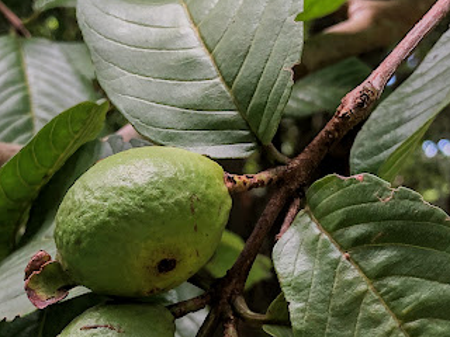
Using depth, how far is the green guava fruit seen at 142,221 from the spot at 228,306? Give it in inches. About 1.5 in
Where along the depth axis is the green guava fruit seen at 142,221, counting from the camera? Give it in inches. About 14.1 in
depth from camera for the spot at 304,181
Give it in inches. About 15.3 in
Guess how far the spot at 248,54 is from the lens. Give it in inches. About 16.8 in
The spot at 228,306 — depth? Give it in inches. About 14.6 in
